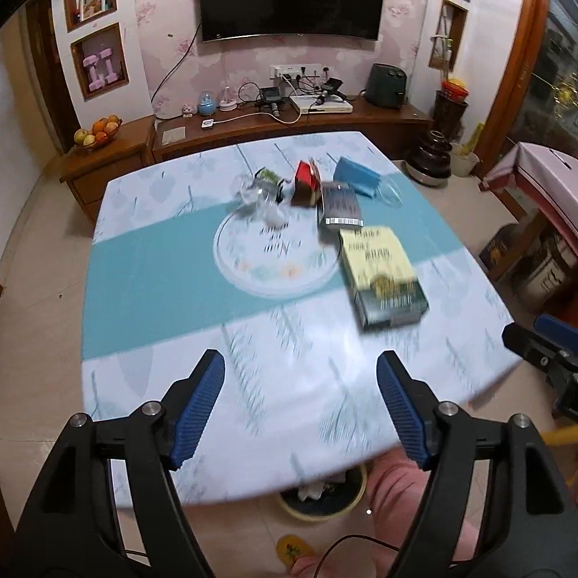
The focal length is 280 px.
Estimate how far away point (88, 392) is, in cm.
26.7
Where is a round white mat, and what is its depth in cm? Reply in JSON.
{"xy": [274, 262], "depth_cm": 39.8}
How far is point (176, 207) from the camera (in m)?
0.456
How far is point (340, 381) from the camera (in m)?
0.309
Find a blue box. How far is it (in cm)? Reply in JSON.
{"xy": [356, 176], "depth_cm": 47.2}
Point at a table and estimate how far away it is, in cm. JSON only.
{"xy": [265, 391], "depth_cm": 29.9}
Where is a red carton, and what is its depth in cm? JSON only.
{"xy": [307, 182], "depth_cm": 43.2}
